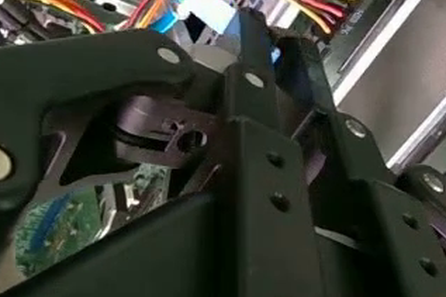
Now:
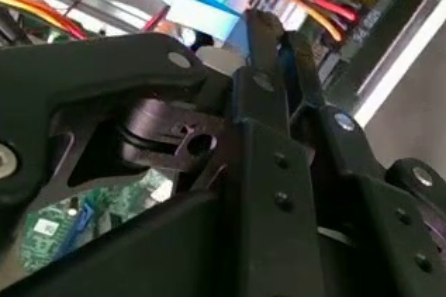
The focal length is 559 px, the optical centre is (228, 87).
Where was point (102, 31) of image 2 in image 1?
out of view
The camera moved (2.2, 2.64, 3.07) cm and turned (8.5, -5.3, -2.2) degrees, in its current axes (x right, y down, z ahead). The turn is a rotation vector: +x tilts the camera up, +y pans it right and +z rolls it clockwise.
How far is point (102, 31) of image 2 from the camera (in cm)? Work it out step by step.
In image 1: out of view, so can't triangulate
Depth by eye ~ 32.1 cm
